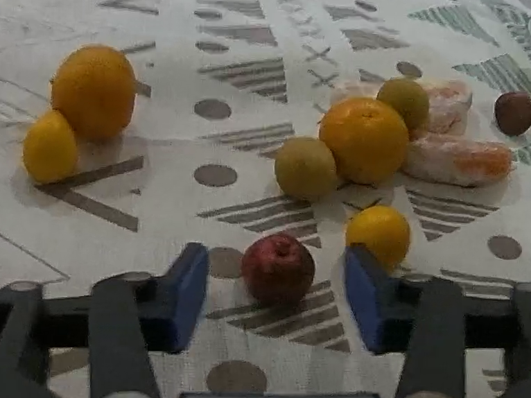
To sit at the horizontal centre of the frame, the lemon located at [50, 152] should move right.
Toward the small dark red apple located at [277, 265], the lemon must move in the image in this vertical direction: down.
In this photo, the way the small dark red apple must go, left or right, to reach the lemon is left.
